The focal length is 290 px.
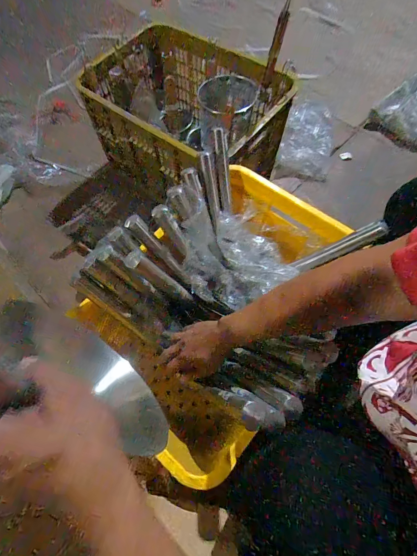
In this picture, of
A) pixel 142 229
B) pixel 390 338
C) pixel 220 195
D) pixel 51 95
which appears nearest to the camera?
pixel 390 338

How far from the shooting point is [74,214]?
934 millimetres

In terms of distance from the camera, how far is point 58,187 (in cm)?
106.0

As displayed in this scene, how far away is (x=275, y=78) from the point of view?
2.488 feet

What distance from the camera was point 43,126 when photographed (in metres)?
1.100

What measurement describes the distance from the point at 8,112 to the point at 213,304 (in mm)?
1074

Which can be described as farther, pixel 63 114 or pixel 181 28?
pixel 63 114

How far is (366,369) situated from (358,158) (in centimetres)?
96.0

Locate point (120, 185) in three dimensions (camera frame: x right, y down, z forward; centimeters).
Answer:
(-28.5, -29.9, 92.5)

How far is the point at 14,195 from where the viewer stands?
98.9cm

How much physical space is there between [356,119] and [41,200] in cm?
131.0

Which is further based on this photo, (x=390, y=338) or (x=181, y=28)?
(x=181, y=28)

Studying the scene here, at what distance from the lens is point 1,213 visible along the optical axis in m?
0.985

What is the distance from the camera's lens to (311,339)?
463 millimetres

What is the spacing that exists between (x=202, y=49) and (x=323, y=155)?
0.562m

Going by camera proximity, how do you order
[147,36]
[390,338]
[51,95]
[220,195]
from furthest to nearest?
[51,95]
[147,36]
[220,195]
[390,338]

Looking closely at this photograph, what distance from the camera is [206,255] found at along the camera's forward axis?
61.3 cm

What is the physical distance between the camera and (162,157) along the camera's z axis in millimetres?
763

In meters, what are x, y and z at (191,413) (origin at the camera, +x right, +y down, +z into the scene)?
(-0.030, 0.225, 0.487)

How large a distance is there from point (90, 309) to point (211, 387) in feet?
0.831

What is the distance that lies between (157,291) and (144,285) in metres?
0.031

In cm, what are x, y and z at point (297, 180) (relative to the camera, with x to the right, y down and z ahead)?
(32.1, -35.3, 108.2)

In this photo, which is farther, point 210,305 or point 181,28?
point 181,28
